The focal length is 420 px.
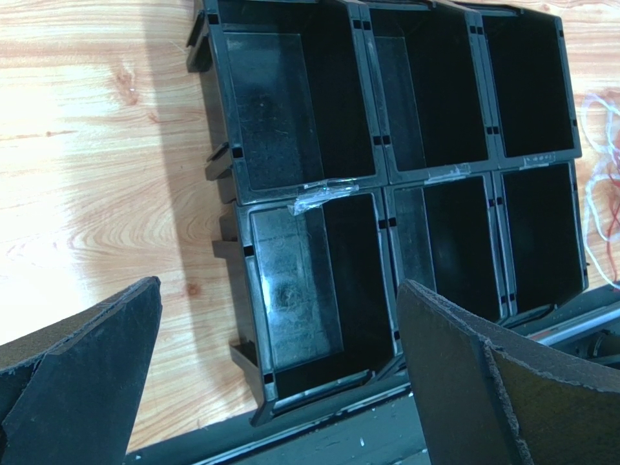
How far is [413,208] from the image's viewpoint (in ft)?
1.453

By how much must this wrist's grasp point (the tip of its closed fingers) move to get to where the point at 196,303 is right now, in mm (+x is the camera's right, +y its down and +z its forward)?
(-83, 39, 192)

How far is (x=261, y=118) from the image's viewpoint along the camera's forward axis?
365 mm

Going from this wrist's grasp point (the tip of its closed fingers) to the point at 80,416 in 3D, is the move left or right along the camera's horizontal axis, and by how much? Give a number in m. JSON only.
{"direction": "left", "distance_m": 0.038}

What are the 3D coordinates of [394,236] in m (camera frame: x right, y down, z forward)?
(0.066, 0.003, 0.335)

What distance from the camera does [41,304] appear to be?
288mm

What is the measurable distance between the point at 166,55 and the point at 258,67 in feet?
0.257

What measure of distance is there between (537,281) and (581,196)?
0.166 m

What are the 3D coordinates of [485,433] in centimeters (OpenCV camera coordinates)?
(3.6, 4.1, 8.7)

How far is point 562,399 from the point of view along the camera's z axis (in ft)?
0.211

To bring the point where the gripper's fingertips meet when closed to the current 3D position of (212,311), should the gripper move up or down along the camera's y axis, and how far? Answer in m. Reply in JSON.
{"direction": "down", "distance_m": 0.046}

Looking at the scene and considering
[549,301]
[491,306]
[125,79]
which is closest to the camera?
[125,79]

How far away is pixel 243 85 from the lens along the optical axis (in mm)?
359

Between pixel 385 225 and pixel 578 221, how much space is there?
24.2 centimetres

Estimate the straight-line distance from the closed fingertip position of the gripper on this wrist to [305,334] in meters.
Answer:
0.247

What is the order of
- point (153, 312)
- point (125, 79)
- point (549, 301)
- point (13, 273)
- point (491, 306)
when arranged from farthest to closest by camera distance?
point (549, 301)
point (491, 306)
point (125, 79)
point (13, 273)
point (153, 312)

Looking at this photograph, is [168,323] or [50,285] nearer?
[50,285]

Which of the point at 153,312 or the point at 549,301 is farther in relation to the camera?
the point at 549,301

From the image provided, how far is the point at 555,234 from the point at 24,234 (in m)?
0.497

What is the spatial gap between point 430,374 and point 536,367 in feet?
0.149

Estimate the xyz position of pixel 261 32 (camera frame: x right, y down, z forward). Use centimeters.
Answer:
(-4.3, -17.6, 36.7)

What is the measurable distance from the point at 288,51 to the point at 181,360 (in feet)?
0.934

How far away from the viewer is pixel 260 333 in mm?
285

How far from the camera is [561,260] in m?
0.461

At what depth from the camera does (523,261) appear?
0.501 meters

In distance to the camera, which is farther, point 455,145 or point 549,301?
point 549,301

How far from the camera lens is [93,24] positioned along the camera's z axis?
1.008ft
